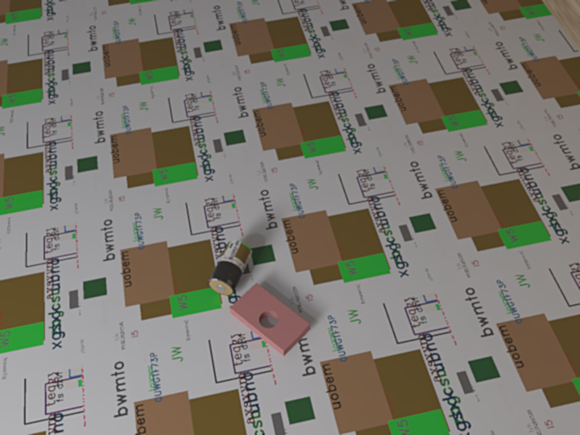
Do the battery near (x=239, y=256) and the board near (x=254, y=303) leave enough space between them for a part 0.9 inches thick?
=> no
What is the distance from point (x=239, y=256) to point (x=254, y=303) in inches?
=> approximately 2.4 inches
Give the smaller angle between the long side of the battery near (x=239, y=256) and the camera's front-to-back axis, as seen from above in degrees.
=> approximately 22°
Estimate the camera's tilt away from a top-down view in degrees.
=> approximately 38°
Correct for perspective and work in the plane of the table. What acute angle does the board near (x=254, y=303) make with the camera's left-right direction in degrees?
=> approximately 42°
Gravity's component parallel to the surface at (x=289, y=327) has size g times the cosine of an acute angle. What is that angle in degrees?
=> approximately 90°
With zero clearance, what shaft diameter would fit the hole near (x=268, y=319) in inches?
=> approximately 0.9 inches
